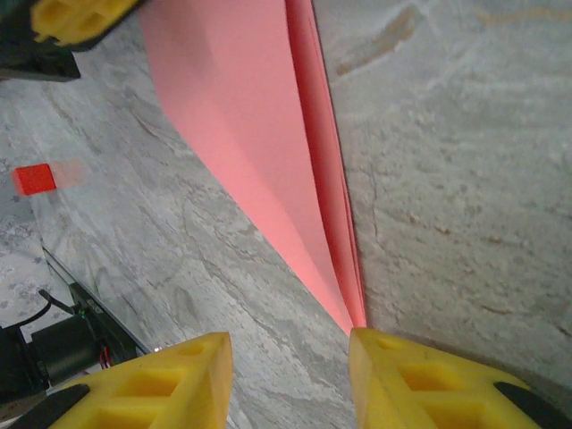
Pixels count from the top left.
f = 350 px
**Pick the nearer of point 544,227 and point 130,96.**
Point 544,227.

**I'm trying to figure out how much farther back point 139,157 is than point 408,157. Any idea, in meters?**
Approx. 0.113 m.

**how far away is point 549,179 from point 19,382
(Unit: meters)**
Approx. 0.430 m.

**What's the camera depth reading for point 19,382, in meters?**
Approx. 0.325 m.

**Not the pixel distance, the real one: how far is point 139,157 from point 157,60, in meters?**
Approx. 0.063 m.

**Relative to the camera, is point 549,179 nearer than point 157,60?**
Yep.

**how far apart point 544,227 and point 408,157
(Unit: meters)**
Approx. 0.031 m.

